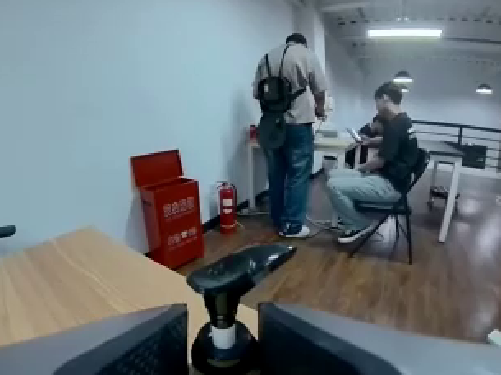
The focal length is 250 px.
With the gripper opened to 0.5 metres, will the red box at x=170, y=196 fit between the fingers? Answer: Yes
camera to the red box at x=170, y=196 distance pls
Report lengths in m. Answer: 1.315 metres
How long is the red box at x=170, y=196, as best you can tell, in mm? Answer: 689 millimetres
